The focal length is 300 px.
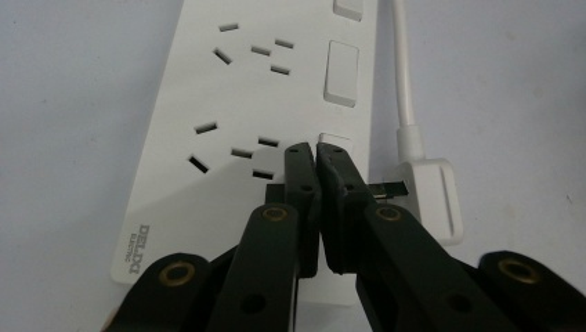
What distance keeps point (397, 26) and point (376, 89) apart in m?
0.032

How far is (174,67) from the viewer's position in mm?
111

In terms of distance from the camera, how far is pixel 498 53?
7.48 inches

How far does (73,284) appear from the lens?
0.356ft

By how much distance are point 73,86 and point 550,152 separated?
0.258 metres

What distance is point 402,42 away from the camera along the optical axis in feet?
0.482

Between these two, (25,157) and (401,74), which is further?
(401,74)

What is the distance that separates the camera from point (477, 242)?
154mm

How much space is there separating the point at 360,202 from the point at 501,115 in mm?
154

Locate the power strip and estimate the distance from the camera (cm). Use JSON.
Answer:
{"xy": [270, 104], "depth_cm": 11.7}

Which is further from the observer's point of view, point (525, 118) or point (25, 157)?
point (525, 118)

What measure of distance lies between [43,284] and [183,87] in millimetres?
86

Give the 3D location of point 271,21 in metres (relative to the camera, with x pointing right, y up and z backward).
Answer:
(-0.009, 0.061, -0.126)

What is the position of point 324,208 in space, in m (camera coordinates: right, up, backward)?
(0.009, -0.012, -0.087)

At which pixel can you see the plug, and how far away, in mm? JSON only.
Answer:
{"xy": [433, 198], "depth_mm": 114}

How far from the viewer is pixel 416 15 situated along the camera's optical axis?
17.7cm

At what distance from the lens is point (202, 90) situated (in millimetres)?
112

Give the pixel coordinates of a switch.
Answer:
(333, 143)

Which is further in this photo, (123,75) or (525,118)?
(525,118)

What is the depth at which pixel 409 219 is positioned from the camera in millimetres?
70
